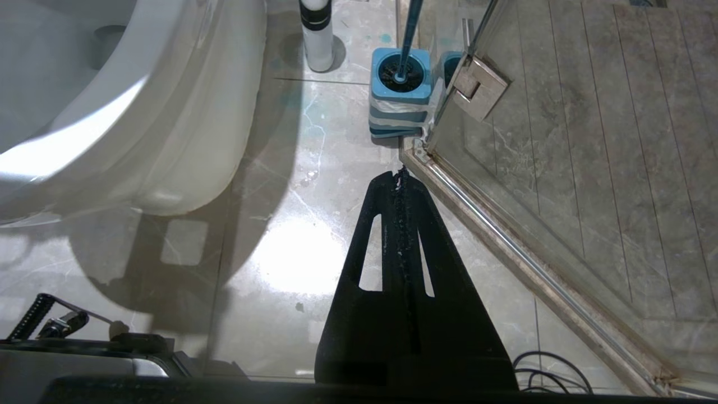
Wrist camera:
Input: distance from camera to the spot at pixel <464, 174>?
Output: approx. 0.616m
Input: Looking at this photo, what's the depth of the spot at pixel <157, 218>?
Output: approx. 0.676m
Input: Work out how far the spot at pixel <641, 338> is from the camera's viewpoint.
Output: approx. 0.562m
Input: What's the depth of the spot at pixel <596, 302> in this frame?
Output: approx. 0.586m
Input: Where along the depth axis is the spot at pixel <671, 256>, counting from the camera?
Output: approx. 0.435m
Input: How far does the spot at pixel <327, 252> sit from the spot at pixel <157, 218>?
Output: approx. 0.327m
